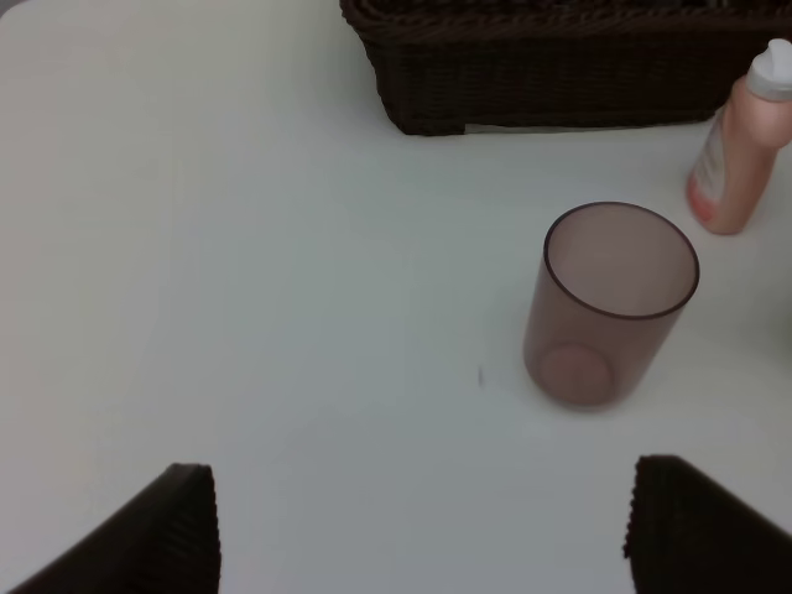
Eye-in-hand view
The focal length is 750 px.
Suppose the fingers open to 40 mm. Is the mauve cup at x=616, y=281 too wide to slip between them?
yes
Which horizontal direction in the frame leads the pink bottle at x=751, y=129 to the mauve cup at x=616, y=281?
left
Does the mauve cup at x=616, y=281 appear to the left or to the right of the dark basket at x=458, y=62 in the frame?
right
